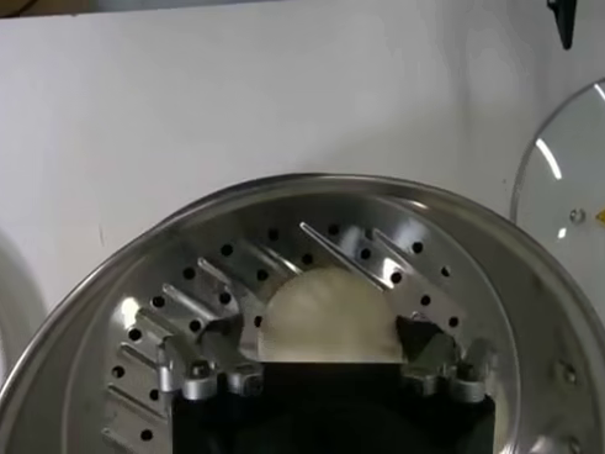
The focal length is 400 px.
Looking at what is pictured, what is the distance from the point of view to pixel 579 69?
0.417 meters

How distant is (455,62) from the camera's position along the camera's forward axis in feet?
1.290

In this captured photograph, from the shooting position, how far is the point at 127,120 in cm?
34.6

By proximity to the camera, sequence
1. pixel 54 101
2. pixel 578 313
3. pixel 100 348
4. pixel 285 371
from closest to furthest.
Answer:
1. pixel 285 371
2. pixel 578 313
3. pixel 100 348
4. pixel 54 101

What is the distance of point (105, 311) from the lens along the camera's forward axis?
21.4cm

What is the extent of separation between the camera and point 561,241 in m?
0.428

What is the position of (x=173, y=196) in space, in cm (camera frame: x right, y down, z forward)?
(-11.6, -2.7, 35.9)

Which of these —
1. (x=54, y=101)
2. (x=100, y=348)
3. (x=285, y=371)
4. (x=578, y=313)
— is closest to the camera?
(x=285, y=371)

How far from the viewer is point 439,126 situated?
0.396m

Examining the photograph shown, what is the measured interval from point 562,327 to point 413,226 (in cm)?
9.3

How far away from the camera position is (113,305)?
0.217m

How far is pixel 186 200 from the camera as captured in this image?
361mm

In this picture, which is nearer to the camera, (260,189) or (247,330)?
(260,189)

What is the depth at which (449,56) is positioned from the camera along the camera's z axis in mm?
392

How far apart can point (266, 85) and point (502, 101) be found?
23.7 cm

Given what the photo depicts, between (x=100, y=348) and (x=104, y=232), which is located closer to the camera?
(x=100, y=348)

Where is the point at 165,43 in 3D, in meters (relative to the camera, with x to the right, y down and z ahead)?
(-0.118, -0.158, 0.346)

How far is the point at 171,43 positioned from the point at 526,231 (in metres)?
0.390

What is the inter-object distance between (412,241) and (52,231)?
0.300 metres

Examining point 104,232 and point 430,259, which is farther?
point 104,232

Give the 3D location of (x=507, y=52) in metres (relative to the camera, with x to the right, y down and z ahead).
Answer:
(0.204, -0.174, 0.402)

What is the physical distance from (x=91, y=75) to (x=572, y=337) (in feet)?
1.276

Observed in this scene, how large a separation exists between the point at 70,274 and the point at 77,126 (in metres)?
0.128
